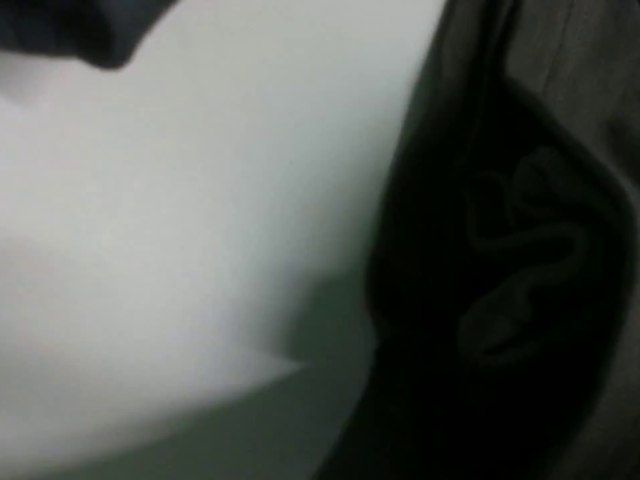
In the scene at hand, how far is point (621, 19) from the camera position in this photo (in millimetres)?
158

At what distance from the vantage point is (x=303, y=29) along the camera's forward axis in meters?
0.106

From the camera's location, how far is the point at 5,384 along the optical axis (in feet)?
0.262

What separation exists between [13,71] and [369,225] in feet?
0.205

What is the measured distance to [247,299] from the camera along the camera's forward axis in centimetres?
9.9

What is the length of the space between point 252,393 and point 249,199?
32 millimetres

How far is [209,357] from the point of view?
0.095 metres

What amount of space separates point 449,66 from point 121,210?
7.6 cm

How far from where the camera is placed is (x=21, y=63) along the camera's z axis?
82 mm

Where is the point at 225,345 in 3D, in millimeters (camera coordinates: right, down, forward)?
(-15, 17, 97)

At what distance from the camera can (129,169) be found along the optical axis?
89mm

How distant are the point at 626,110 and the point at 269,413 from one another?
122 millimetres

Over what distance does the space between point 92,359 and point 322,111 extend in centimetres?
5.6

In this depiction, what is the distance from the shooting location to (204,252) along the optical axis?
9.5 cm

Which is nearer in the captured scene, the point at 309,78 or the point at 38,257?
the point at 38,257

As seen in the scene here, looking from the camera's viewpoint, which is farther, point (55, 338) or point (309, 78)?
point (309, 78)

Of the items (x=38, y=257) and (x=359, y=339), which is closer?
(x=38, y=257)

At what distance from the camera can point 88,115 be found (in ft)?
0.283

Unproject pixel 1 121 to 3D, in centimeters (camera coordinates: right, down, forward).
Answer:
(-4.1, -1.5, 8.0)

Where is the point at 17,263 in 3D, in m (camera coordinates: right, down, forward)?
(-0.039, 0.003, 0.081)
